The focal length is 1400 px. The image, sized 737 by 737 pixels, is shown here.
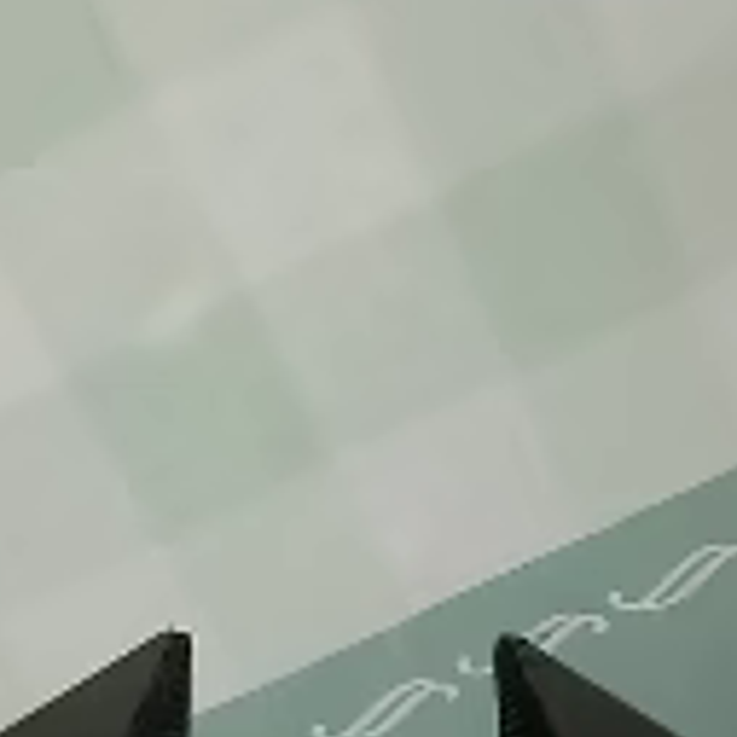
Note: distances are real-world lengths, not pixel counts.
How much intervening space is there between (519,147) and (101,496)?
0.106 meters

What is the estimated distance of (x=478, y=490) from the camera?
0.284 m

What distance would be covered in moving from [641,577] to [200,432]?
0.098m

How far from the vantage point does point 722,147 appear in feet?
0.874

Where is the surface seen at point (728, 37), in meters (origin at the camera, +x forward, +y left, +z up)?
(0.260, -0.066, 0.060)

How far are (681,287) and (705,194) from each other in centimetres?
1.8

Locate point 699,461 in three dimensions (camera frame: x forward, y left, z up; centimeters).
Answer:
(28.5, -6.8, -1.9)

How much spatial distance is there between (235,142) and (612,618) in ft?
0.416

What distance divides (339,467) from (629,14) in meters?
0.102

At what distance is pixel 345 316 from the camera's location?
10.66 inches

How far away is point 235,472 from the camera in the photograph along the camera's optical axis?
0.278 meters

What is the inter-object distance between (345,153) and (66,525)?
92 mm

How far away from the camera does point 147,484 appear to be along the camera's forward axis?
27.8 cm

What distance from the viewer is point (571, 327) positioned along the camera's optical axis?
0.275 m

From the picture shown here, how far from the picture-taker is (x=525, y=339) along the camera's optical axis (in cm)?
27.5

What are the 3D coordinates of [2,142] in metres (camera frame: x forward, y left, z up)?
(0.256, 0.066, 0.041)

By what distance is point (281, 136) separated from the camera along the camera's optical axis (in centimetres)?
26.0

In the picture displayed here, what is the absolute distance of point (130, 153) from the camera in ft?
0.848
